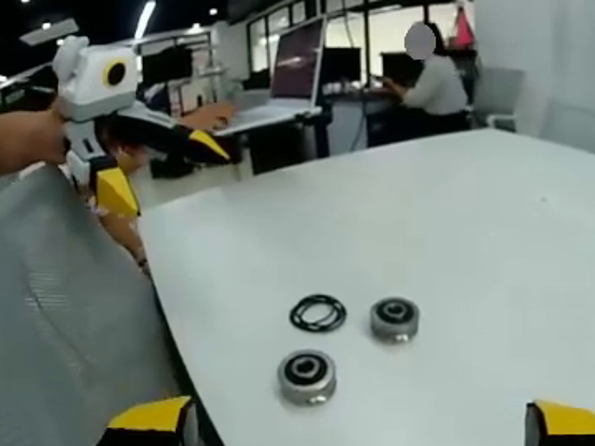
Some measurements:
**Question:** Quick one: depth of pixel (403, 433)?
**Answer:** About 191mm.

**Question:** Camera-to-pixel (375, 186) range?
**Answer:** About 620mm.

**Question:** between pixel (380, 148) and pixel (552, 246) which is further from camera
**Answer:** Pixel (380, 148).

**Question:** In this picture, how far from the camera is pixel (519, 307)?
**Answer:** About 279mm.

